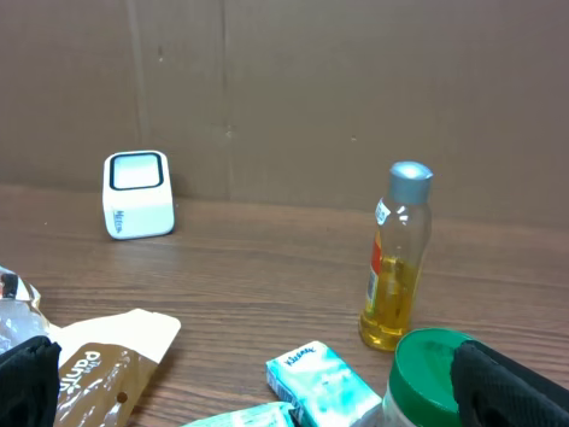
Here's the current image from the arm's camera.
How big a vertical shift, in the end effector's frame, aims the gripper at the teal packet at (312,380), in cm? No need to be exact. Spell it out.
Sixteen centimetres down
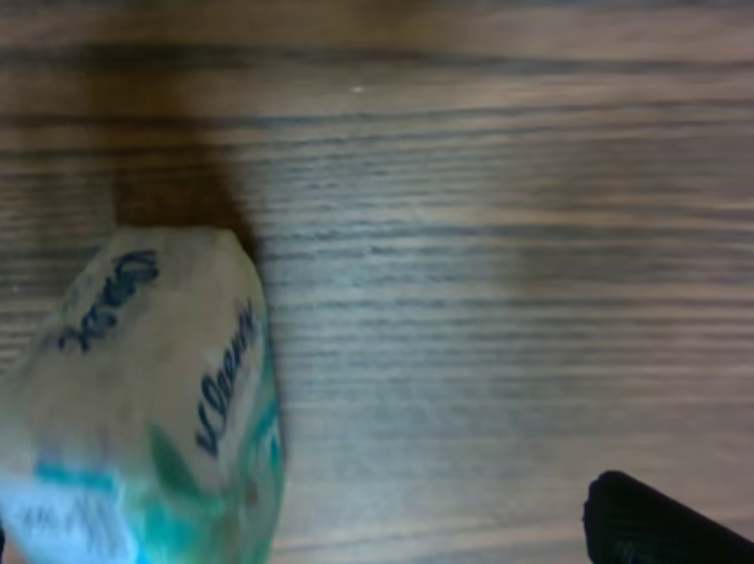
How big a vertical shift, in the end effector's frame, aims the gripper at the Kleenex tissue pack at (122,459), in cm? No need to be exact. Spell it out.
Three centimetres up
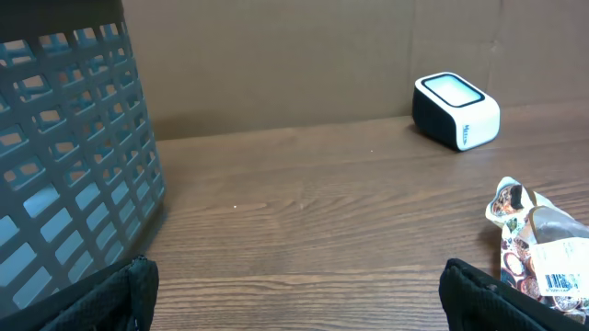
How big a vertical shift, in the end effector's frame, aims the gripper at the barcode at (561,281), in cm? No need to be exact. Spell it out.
Eleven centimetres down
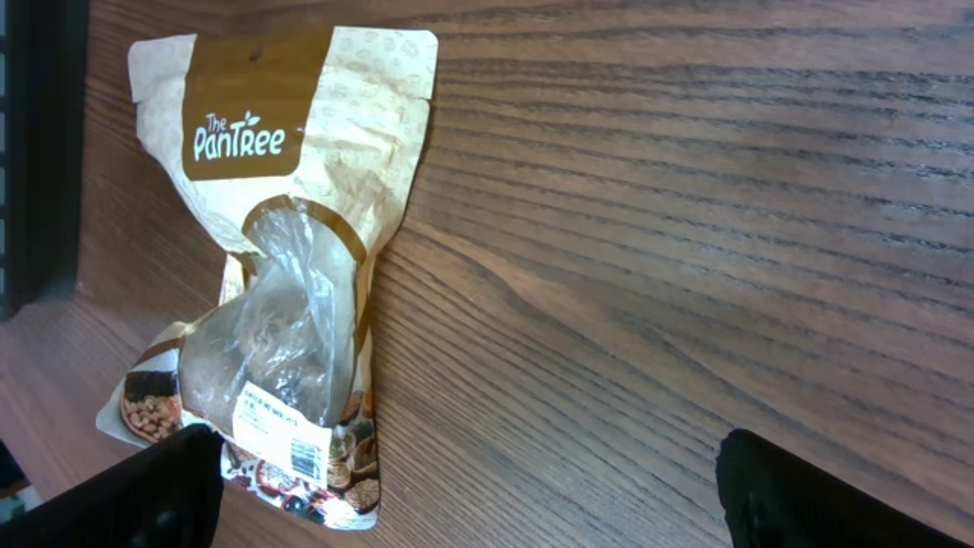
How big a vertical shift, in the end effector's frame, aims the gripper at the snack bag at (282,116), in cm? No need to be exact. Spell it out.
Five centimetres up
